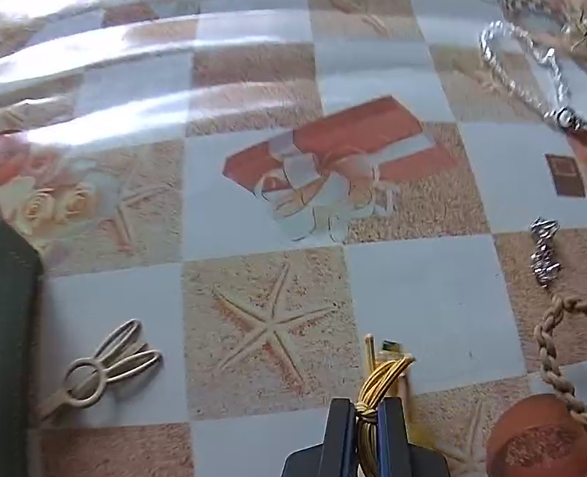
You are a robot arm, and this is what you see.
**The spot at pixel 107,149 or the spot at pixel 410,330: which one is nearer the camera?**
The spot at pixel 410,330.

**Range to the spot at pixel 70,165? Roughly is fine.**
8 inches.

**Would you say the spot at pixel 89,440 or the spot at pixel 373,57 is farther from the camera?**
The spot at pixel 373,57.

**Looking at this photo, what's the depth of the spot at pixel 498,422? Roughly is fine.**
6 inches.

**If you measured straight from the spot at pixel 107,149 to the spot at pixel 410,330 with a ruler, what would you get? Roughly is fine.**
6 inches.

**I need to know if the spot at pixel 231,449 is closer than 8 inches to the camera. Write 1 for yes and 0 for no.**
1

